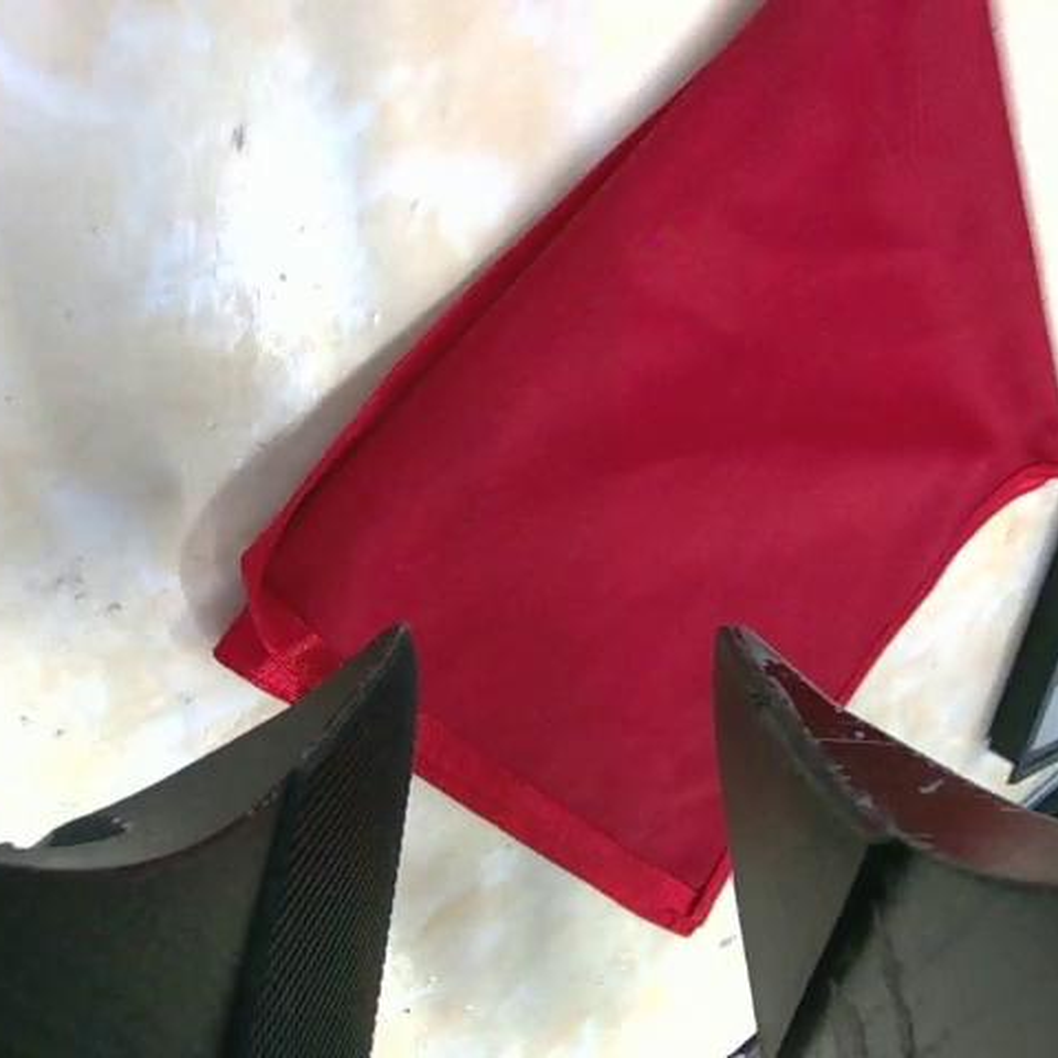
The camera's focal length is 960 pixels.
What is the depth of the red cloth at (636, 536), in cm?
25.9
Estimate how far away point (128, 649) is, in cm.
16.7
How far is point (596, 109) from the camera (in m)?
0.192
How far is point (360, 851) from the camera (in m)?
0.109
